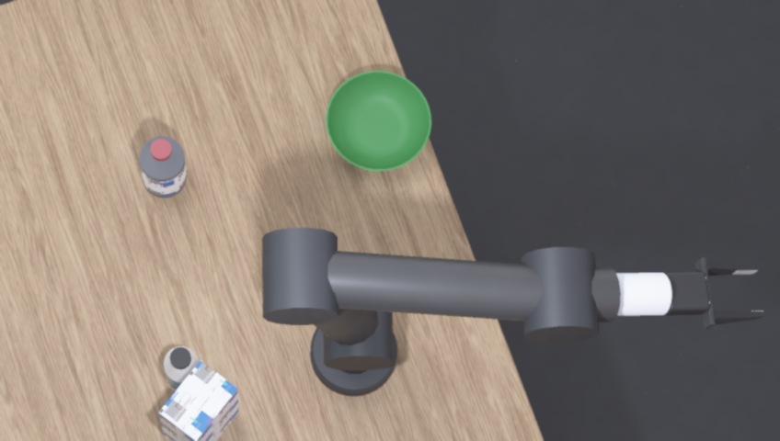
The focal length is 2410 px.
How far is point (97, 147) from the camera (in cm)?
362.5
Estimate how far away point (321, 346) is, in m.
3.52
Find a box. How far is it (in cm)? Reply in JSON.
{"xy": [200, 407], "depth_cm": 334.9}
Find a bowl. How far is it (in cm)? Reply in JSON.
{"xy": [378, 120], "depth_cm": 365.5}
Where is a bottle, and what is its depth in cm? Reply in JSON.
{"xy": [163, 166], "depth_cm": 350.0}
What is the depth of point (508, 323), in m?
4.51
